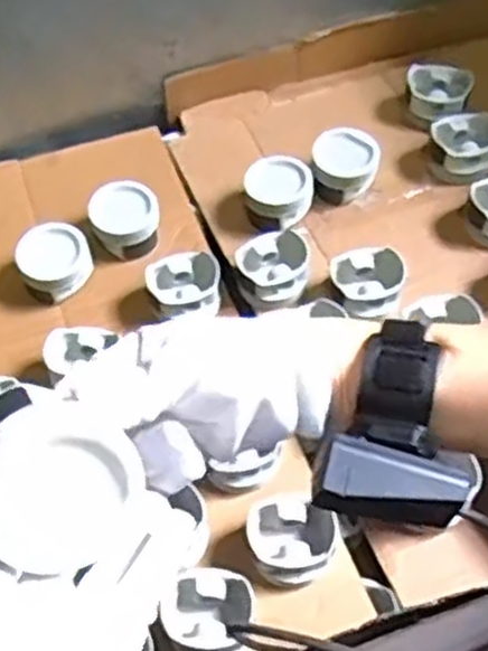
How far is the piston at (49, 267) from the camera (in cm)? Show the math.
Edge pixels: (53, 221), (53, 304)
Real size ~ 8.9 cm
Size in pixels = 304 - 221 = 83 px
Focal length ~ 830 px
Depth = focal length * real size / size in pixels = 830 * 8.9 / 83 = 89.0 cm
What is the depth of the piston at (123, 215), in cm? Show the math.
Edge pixels: (123, 180), (123, 260)
Real size ~ 8.9 cm
Size in pixels = 260 - 180 = 80 px
Depth = focal length * real size / size in pixels = 830 * 8.9 / 80 = 92.3 cm
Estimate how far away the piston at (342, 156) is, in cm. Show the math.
Edge pixels: (311, 156), (381, 156)
Real size ~ 8.0 cm
Size in pixels = 381 - 311 = 70 px
Depth = focal length * real size / size in pixels = 830 * 8.0 / 70 = 94.9 cm
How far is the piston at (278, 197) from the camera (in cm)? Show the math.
Edge pixels: (278, 154), (278, 229)
Real size ~ 8.4 cm
Size in pixels = 229 - 154 = 75 px
Depth = focal length * real size / size in pixels = 830 * 8.4 / 75 = 93.0 cm
